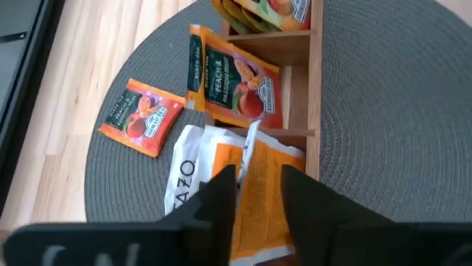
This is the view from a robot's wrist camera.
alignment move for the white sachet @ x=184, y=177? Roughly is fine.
left: 4 centimetres / down: 2 centimetres
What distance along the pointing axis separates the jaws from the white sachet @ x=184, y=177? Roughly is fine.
3 centimetres
